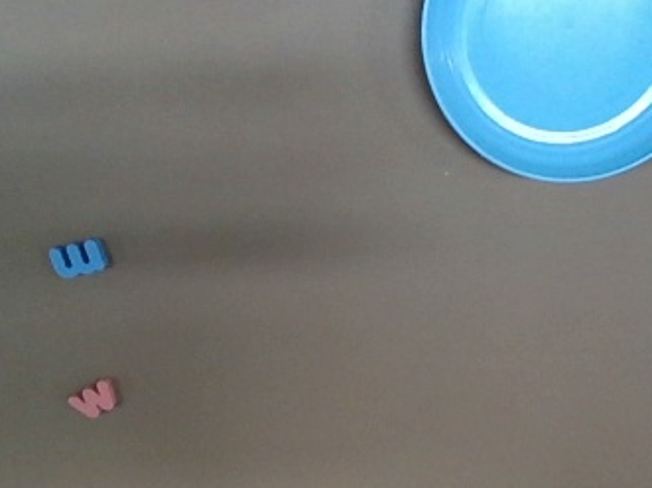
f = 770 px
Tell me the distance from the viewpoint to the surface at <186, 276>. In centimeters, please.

about 57 centimeters

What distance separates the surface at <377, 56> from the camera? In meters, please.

about 0.51 meters

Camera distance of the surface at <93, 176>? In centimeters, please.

about 55 centimeters

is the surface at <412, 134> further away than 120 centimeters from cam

no

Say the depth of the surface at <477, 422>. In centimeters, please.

about 59 centimeters

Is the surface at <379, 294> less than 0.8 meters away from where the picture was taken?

yes

